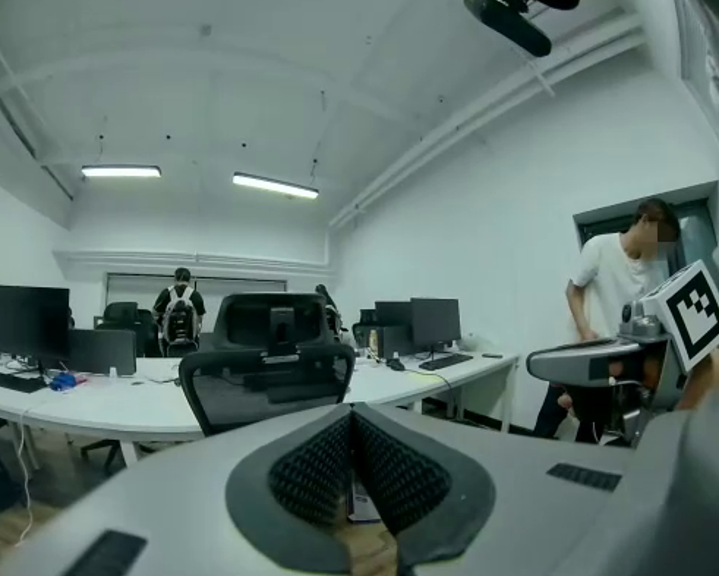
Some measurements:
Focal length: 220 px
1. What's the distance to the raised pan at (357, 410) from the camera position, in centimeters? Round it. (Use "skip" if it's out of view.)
skip
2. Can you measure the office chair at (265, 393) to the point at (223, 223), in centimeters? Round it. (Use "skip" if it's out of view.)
396
